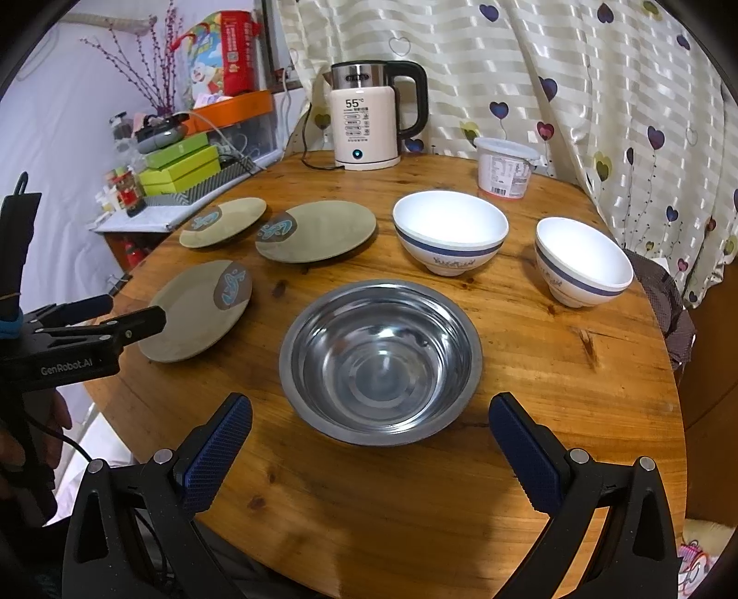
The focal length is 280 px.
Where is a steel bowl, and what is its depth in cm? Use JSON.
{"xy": [380, 361], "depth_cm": 20.9}
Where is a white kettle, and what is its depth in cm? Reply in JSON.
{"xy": [369, 124], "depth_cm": 45.9}
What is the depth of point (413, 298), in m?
0.211
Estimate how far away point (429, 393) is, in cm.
18.9
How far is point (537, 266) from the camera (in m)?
0.284
